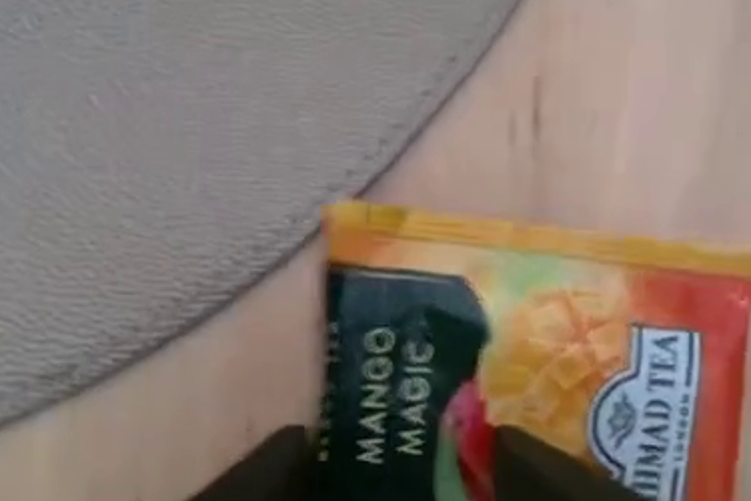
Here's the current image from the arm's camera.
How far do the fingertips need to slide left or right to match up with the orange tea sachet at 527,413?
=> Right by 17 millimeters
